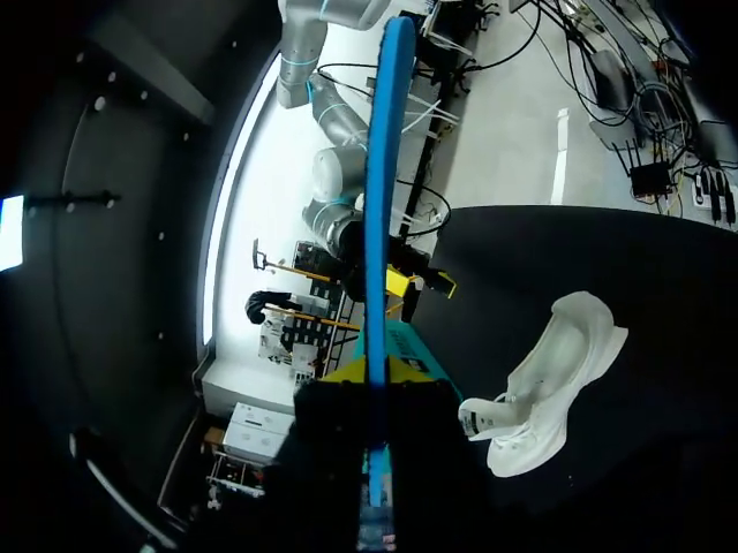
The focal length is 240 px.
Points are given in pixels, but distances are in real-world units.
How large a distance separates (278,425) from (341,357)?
4.801 feet

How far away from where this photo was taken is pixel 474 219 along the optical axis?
0.578 meters

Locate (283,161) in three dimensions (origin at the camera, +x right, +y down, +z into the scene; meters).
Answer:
(-1.188, -1.417, 2.771)

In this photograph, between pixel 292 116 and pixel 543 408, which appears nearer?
pixel 543 408

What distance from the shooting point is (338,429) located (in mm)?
63

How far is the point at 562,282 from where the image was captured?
0.292 metres

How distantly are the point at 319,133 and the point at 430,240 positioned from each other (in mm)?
1976

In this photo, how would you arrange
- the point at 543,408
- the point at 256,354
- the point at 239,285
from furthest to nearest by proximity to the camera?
the point at 256,354 > the point at 239,285 > the point at 543,408

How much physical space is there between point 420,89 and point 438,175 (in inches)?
55.75

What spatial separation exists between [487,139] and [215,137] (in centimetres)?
314.5

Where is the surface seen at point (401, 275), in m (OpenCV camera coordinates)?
(0.028, 0.005, 0.251)

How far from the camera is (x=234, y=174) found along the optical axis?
247.9 cm

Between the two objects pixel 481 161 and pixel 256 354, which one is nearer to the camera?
pixel 481 161

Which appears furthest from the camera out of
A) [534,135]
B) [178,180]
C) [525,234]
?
[178,180]

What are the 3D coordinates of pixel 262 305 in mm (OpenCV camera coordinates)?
(-1235, 384, 2456)

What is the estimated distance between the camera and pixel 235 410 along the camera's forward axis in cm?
256.7

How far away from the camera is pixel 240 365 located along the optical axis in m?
3.415

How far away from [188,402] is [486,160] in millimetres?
5042

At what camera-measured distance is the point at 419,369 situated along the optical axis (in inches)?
20.50

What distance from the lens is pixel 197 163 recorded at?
7.488 ft

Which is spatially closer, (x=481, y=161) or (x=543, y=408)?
(x=543, y=408)

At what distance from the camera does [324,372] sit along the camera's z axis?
320.1cm

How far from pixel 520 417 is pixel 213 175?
339.2 cm
